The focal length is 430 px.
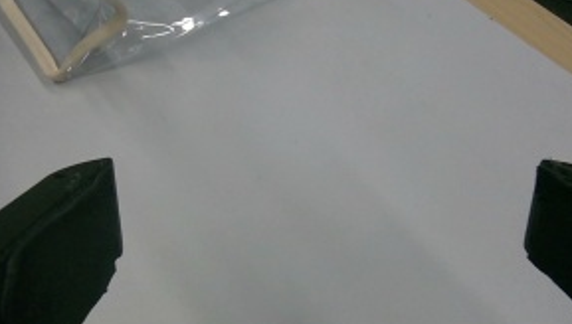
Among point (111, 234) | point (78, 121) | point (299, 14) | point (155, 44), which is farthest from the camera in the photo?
point (299, 14)

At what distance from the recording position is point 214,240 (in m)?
0.251

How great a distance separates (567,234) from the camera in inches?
3.17

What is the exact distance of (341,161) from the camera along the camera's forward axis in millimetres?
289

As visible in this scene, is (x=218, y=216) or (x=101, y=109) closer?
(x=218, y=216)

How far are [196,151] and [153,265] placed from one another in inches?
3.07

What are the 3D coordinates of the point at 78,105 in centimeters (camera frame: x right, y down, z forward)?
(-14.0, -3.8, 28.9)

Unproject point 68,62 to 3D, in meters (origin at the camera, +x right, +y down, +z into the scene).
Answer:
(-0.147, -0.067, 0.287)

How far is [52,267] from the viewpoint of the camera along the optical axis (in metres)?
0.066

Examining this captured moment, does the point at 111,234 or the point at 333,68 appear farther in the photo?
the point at 333,68

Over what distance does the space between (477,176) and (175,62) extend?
0.231 metres

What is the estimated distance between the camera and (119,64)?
31.2cm

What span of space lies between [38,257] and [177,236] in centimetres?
19.1

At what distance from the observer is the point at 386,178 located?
285 mm

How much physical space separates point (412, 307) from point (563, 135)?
0.188 metres

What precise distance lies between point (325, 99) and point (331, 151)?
0.045 m

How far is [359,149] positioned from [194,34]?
6.22 inches

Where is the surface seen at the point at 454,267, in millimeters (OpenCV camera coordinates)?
(100, 63, 258)

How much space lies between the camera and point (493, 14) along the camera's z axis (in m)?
0.422

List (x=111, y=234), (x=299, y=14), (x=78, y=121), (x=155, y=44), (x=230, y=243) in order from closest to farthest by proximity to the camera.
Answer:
(x=111, y=234) < (x=230, y=243) < (x=78, y=121) < (x=155, y=44) < (x=299, y=14)

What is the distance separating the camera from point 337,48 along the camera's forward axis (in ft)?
1.128

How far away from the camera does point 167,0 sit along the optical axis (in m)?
0.352
